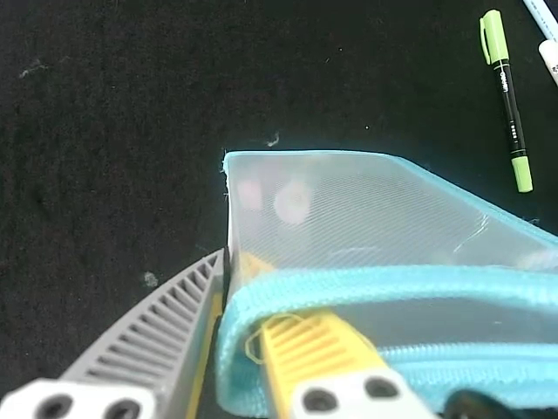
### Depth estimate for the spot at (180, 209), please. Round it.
~0.28 m.

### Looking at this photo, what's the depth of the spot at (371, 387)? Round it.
~0.07 m.

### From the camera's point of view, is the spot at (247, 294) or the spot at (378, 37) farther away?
The spot at (378, 37).

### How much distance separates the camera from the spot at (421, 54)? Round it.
~0.30 m.

